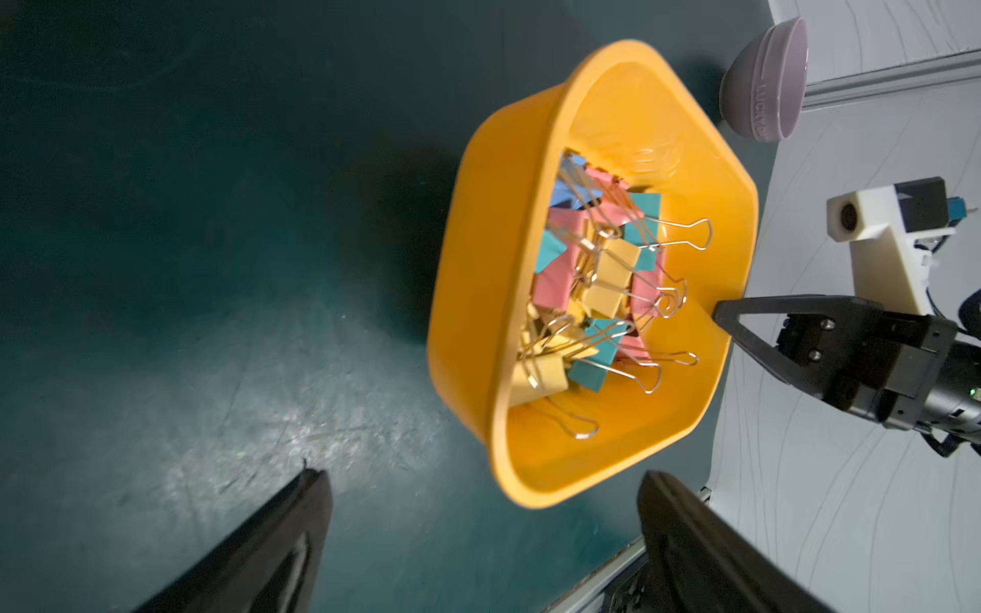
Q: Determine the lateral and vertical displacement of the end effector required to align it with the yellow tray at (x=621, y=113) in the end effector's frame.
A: right 6.1 centimeters, up 8.7 centimeters
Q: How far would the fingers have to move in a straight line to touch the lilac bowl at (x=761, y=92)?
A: about 44.7 centimeters
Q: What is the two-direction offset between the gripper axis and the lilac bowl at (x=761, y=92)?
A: right 27.9 centimeters, up 10.4 centimeters
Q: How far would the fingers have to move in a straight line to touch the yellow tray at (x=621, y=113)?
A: about 15.4 centimeters
